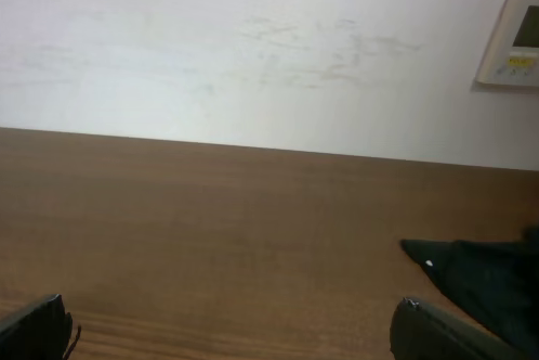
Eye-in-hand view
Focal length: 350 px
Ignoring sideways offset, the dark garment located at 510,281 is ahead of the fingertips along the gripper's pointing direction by 20.6 centimetres.
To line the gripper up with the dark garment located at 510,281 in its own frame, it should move 27.9 centimetres right and 16.1 centimetres down.
